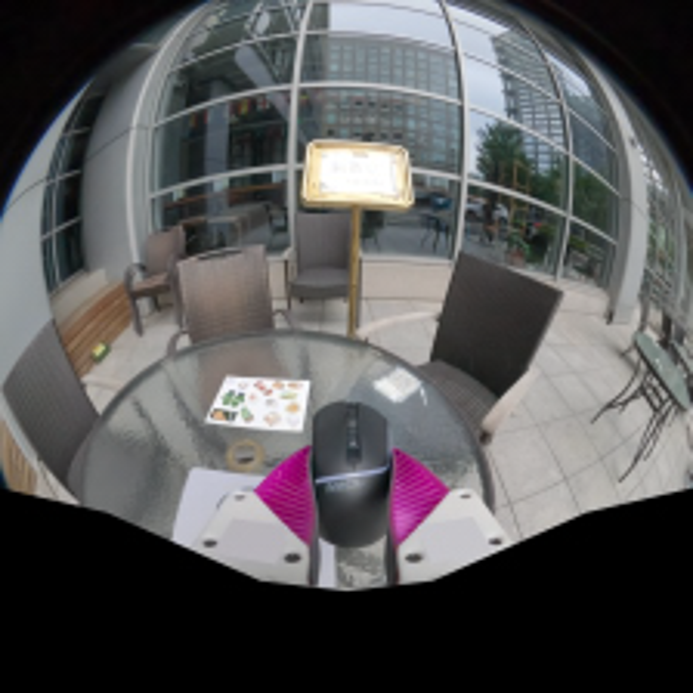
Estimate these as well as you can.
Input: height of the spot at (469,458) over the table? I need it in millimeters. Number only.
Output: 0
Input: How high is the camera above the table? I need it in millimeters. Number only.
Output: 419
